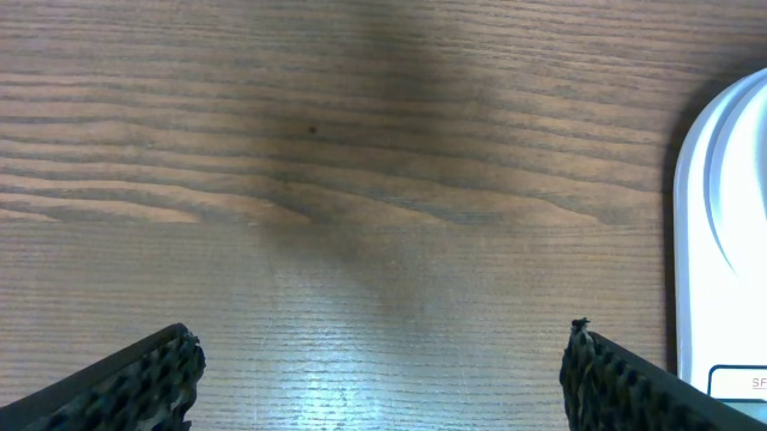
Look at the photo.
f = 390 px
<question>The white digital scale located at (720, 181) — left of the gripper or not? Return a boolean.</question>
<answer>false</answer>
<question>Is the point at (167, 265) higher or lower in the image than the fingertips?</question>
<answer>higher</answer>
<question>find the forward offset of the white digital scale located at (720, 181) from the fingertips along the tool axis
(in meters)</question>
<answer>0.110 m</answer>
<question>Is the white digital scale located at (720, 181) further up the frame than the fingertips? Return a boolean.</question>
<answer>true</answer>
